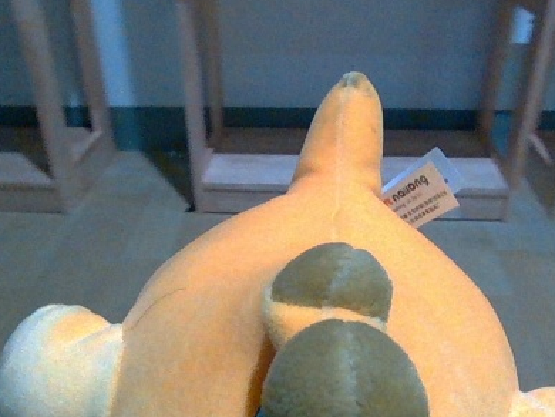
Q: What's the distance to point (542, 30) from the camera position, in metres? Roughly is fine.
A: 1.04 metres
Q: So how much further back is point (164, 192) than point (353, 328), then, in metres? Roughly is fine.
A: 1.18 metres
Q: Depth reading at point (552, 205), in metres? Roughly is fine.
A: 1.16 metres
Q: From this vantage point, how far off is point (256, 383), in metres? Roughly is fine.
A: 0.11 metres
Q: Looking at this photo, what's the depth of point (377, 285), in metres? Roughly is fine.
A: 0.09 metres
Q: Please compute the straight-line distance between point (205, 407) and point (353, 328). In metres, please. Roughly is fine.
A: 0.05 metres
